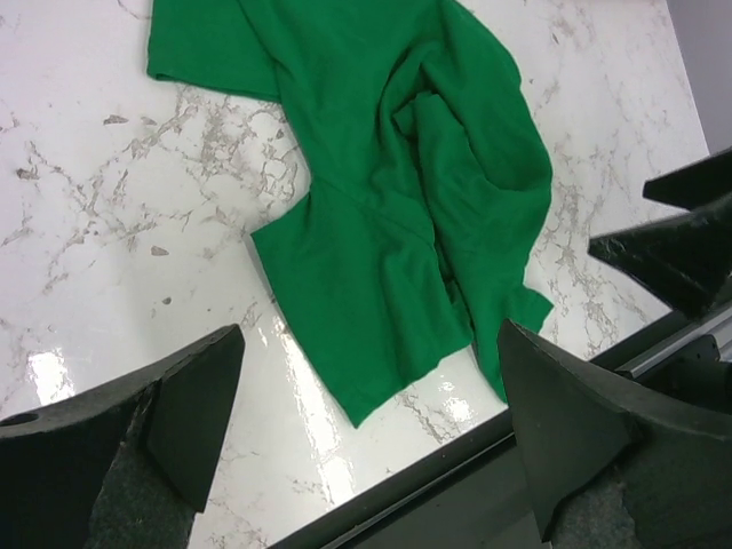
1. Estimate the left/right move needed to align the gripper with the green cloth seen at (395,265).
0.020 m right
